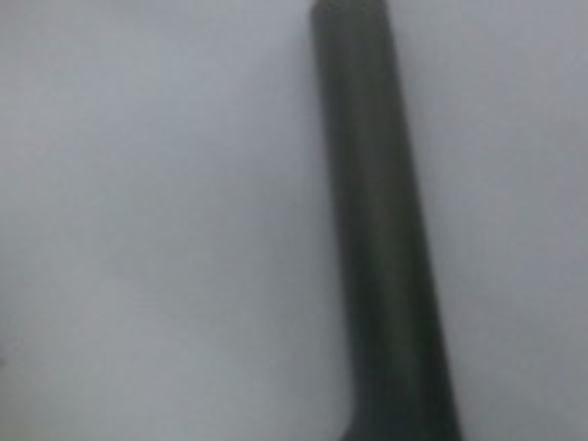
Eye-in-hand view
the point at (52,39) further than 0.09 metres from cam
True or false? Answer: True.
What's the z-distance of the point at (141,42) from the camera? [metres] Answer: 0.187 metres.
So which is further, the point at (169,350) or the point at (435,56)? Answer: The point at (435,56).
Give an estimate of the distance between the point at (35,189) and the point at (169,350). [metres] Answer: 0.051 metres.
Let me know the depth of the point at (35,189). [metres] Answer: 0.172 metres.
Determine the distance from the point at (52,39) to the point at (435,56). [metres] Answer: 0.098 metres.
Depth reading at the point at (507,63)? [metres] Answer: 0.181 metres.
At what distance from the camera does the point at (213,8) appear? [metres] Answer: 0.191 metres.
